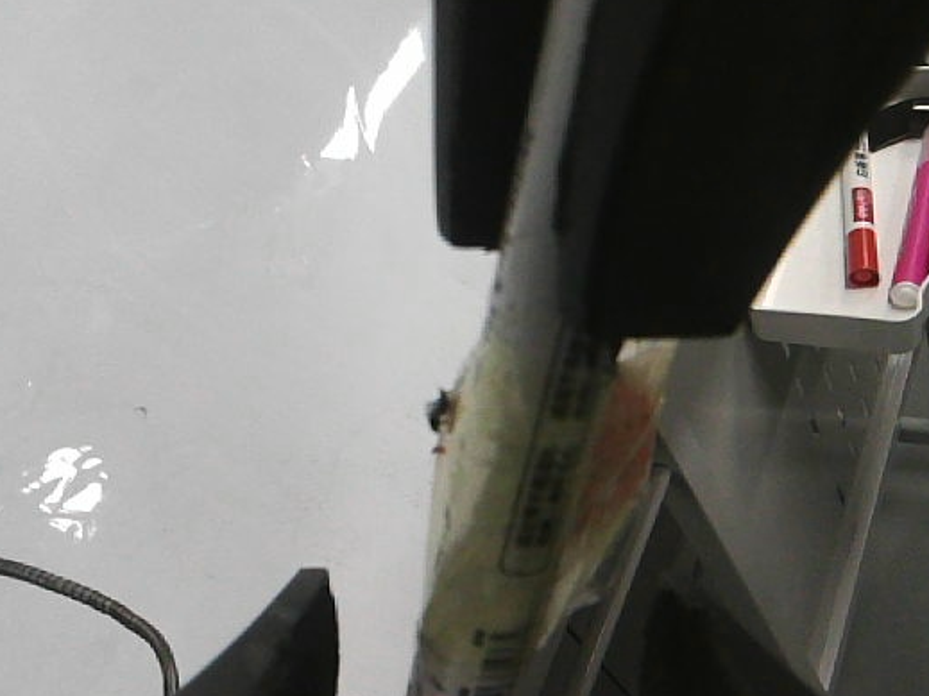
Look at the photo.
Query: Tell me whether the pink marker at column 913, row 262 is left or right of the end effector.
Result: right
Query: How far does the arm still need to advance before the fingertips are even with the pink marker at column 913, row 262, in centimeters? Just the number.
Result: 34.1
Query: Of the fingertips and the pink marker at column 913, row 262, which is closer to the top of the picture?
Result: the pink marker at column 913, row 262
